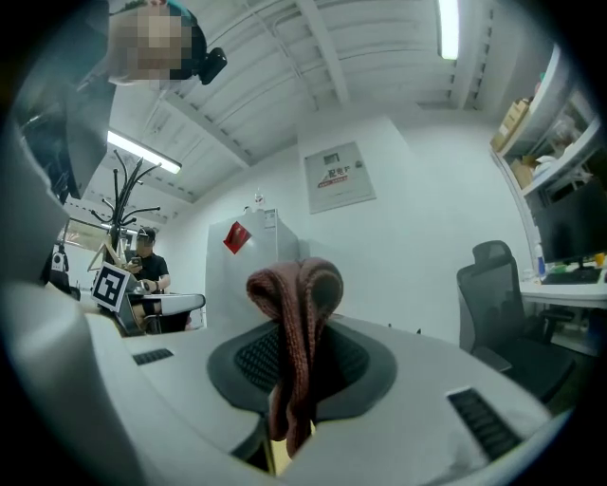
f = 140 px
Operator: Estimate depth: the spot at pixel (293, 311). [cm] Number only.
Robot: 8.3
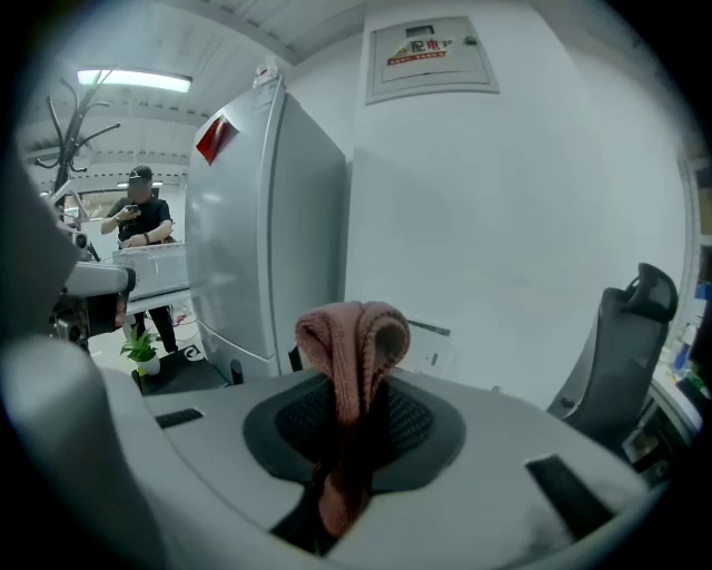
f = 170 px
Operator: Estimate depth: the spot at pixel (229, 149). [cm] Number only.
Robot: 33.7
